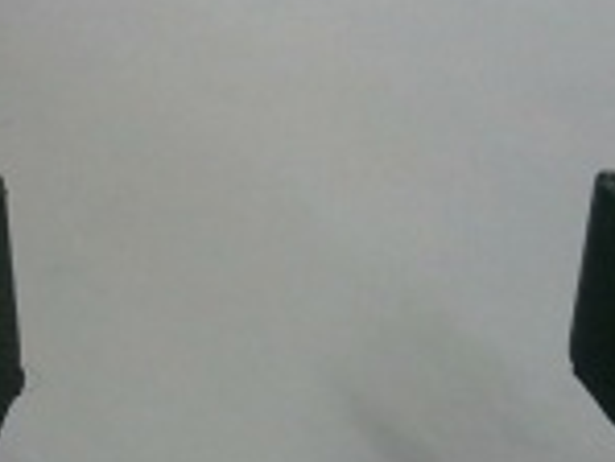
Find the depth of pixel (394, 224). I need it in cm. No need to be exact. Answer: 19 cm
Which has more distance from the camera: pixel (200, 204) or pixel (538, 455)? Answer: pixel (200, 204)
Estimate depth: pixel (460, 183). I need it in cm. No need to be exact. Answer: 20 cm
